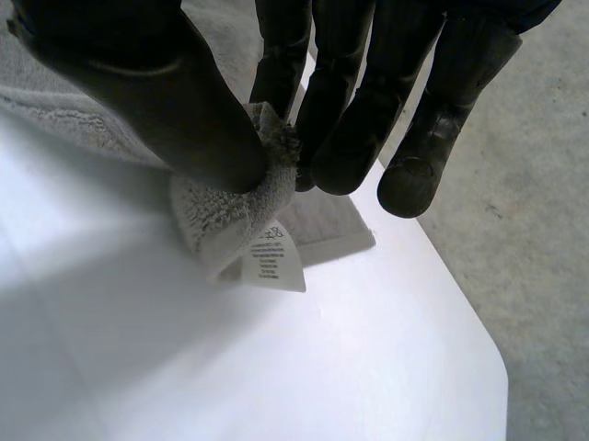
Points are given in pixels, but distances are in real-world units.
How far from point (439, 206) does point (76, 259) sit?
533 mm

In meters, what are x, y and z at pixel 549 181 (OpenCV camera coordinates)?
(0.360, -0.050, 0.500)

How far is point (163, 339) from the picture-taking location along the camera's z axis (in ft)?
0.649

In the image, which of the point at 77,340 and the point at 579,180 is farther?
the point at 579,180

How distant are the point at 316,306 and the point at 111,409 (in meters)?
0.171

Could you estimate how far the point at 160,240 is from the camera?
22.7cm

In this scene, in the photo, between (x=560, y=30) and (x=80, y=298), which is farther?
(x=560, y=30)

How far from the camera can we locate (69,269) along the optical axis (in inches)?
7.11

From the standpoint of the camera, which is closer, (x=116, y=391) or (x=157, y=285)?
(x=116, y=391)

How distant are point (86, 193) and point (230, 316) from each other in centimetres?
11.5

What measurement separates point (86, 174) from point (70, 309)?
0.082 m

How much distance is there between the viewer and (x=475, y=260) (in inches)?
22.66

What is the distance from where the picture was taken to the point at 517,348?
0.571 meters

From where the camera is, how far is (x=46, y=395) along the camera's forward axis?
151mm

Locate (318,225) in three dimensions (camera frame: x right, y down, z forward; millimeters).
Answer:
(28, 8, 365)

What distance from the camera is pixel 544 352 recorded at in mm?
552

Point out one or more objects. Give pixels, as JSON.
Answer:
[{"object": "small white printed label", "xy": [271, 262]}]

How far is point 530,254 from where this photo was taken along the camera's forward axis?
0.532 metres
